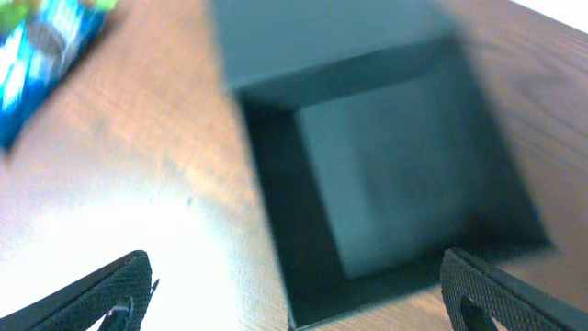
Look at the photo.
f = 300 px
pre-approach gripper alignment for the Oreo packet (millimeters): left 244, then up 72
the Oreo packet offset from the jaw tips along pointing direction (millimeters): 252
